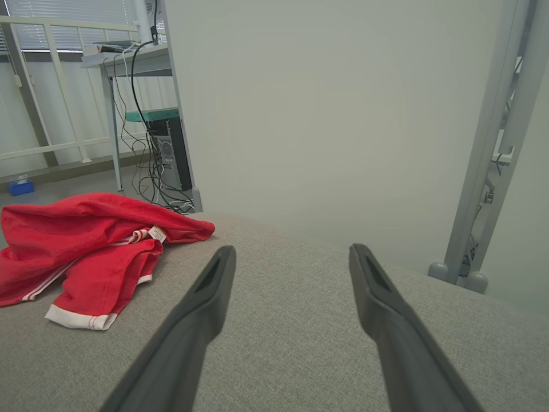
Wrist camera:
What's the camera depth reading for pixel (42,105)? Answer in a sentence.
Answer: The z-distance from the camera to pixel (42,105) is 244.3 cm.
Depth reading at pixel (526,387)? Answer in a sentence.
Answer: Relative to the camera, pixel (526,387) sits at a depth of 19.9 cm.
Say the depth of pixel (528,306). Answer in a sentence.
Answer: In this image, the depth of pixel (528,306) is roughly 51.1 cm.
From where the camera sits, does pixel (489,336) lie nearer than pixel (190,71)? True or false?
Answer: True
